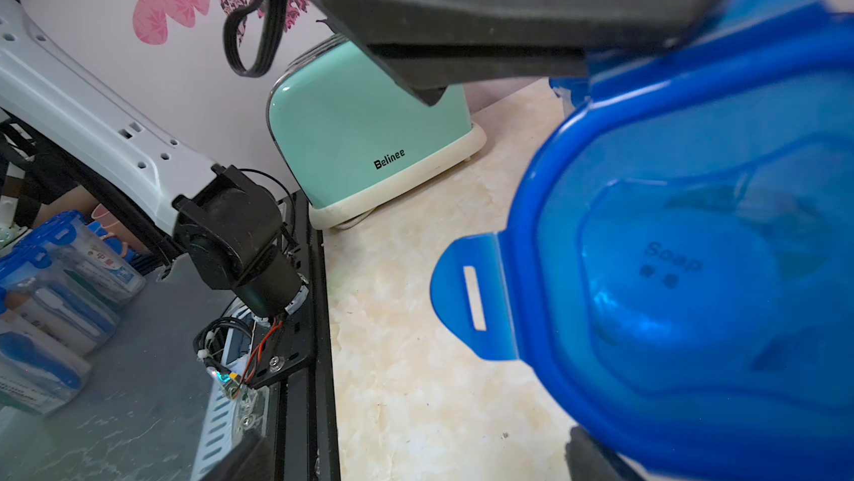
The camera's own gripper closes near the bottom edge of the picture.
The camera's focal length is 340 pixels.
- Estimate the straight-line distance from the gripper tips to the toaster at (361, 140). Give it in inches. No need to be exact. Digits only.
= 16
